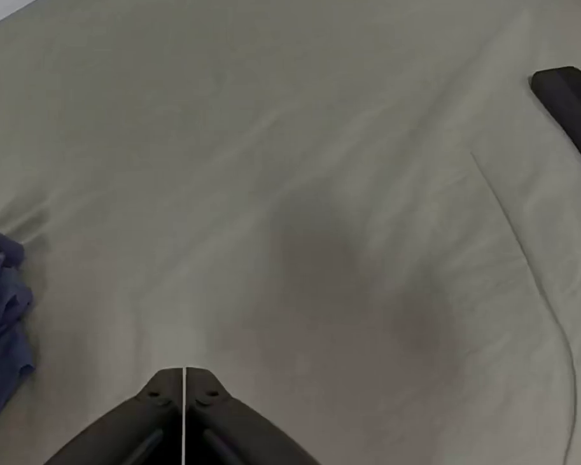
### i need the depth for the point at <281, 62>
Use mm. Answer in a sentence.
Looking through the camera, the point at <281, 62> is about 300 mm away.

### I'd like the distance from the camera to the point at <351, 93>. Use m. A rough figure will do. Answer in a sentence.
The point at <351, 93> is at a depth of 0.27 m.

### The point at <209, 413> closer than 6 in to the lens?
Yes.

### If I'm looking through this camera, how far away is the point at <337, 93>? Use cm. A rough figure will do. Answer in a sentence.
The estimated depth of the point at <337, 93> from the camera is 27 cm.

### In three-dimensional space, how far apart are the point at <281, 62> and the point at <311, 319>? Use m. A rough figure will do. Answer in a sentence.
Measured point to point, the point at <281, 62> and the point at <311, 319> are 0.22 m apart.

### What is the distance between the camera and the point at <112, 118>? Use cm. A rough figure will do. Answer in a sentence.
The distance between the lens and the point at <112, 118> is 29 cm.

